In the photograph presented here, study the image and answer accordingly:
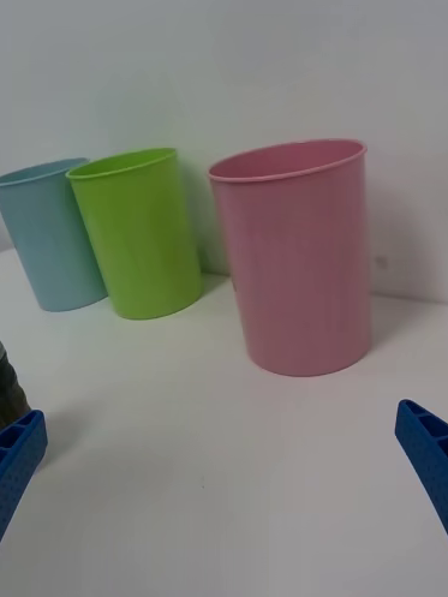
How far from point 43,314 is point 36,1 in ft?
1.703

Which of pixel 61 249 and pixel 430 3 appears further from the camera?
pixel 61 249

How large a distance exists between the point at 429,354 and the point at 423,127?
250mm

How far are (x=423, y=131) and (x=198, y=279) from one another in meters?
0.378

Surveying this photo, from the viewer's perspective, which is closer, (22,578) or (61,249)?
(22,578)

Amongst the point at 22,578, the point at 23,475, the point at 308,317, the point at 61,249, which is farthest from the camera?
the point at 61,249

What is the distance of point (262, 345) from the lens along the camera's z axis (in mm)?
522

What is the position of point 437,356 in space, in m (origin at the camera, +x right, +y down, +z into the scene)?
(0.228, 0.061, 0.506)

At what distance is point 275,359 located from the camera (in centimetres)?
51.8

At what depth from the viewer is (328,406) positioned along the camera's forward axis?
465mm

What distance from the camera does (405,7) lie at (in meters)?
0.474

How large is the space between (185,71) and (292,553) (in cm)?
60.6

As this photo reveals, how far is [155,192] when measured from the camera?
632 millimetres

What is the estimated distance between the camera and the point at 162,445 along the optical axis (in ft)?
1.504

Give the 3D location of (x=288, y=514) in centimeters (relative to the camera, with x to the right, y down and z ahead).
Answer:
(5.0, 16.6, 36.6)

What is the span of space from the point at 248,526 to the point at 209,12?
1.956 ft

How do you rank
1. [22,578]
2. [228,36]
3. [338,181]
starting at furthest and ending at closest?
[228,36], [338,181], [22,578]

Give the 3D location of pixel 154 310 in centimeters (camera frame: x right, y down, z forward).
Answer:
(-10.2, 1.7, 69.6)

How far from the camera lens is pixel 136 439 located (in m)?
0.472

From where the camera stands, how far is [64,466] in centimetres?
45.5

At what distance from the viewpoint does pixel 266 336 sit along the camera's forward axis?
1.679ft

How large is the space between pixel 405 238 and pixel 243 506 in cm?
38.3

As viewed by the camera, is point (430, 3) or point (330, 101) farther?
point (330, 101)
